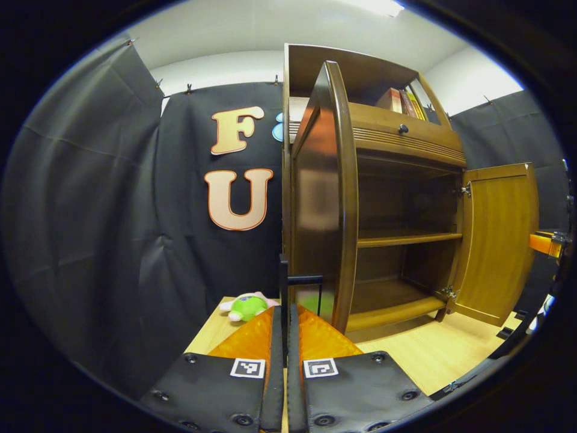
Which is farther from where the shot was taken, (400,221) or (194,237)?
(194,237)

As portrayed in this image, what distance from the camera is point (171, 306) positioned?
746mm

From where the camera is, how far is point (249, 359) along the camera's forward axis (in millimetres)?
59

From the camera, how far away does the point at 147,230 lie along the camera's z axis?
706 mm

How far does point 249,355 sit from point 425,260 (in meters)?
0.832

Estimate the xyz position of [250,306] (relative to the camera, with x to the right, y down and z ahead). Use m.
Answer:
(-0.136, 0.374, 0.624)

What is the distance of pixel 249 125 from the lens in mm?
928

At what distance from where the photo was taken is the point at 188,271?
2.957ft

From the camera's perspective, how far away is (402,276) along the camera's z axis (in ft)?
2.622

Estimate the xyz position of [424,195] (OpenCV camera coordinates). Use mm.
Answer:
(571, -104, 660)

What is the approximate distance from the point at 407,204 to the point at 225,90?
1326mm

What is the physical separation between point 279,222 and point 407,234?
598 millimetres

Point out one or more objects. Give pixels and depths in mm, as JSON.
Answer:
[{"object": "green plush toy", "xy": [249, 305], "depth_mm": 625}]

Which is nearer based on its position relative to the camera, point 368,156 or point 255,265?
point 368,156

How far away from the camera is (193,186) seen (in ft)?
3.008

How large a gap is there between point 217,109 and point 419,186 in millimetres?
1173

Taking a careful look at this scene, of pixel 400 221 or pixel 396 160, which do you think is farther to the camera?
pixel 400 221

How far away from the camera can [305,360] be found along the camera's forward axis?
0.195ft
